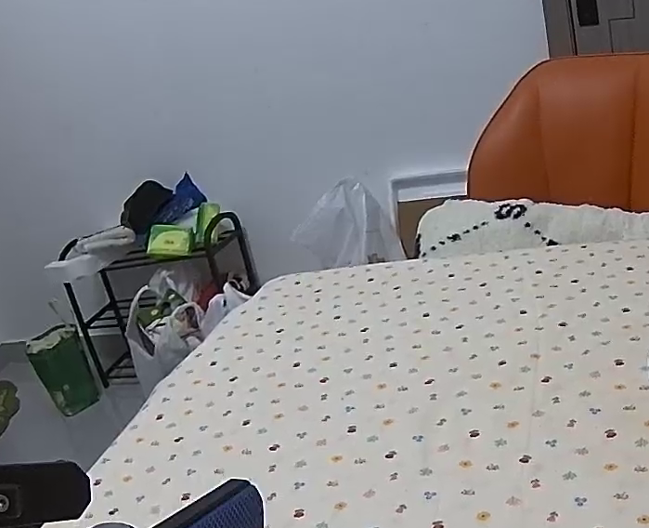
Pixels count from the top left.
Taking the point at (406, 6) as the closer one, how much farther is the point at (102, 208), in centimeters? Number only.
56
Taking the point at (520, 261) as the closer one, how much farther is the point at (146, 173), in centimeters? Number only.
159
Taking the point at (426, 407) as the closer one, how much farther is the point at (574, 268), in centimeters? Number only.
16
